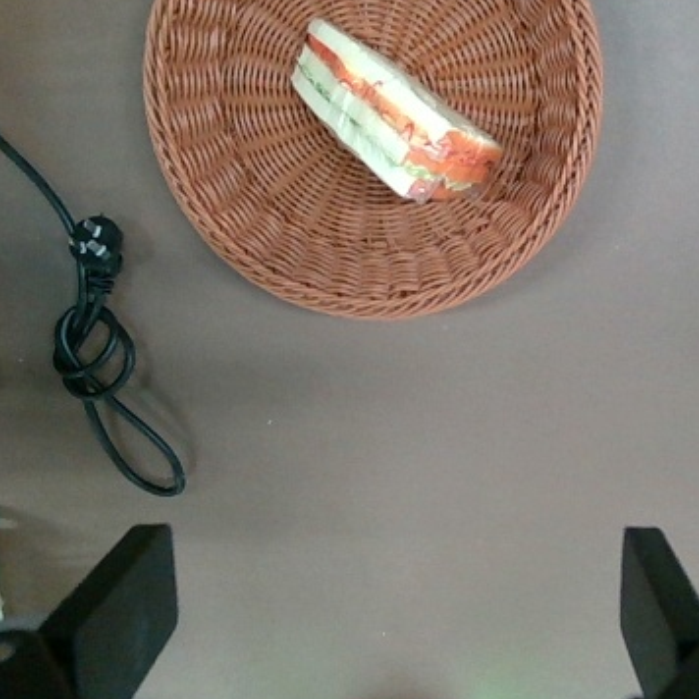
**Relative to the gripper's current aim, how far over and up or down is the sandwich?**
2.5 cm to the left, 10.8 cm up

**20 cm forward along the gripper axis — would that still leave it short of the basket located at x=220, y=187? (yes/no)**
yes

**Given the gripper's current pointing direction, how far ahead of the fingertips is the sandwich?**
29.7 cm

**How far do you have to raise or lower the gripper, in its own frame, to point straight at the basket?**
6.5 cm up

**Q: lateral offset of the basket from the end effector's fingertips.**
15.1 cm to the left

